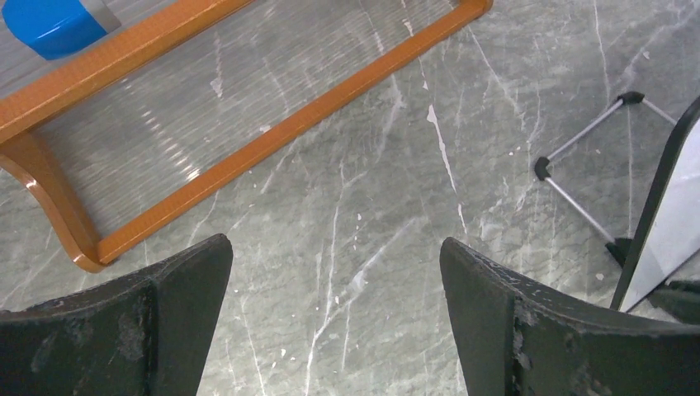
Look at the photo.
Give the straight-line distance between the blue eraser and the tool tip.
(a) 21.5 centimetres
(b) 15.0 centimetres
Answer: (a)
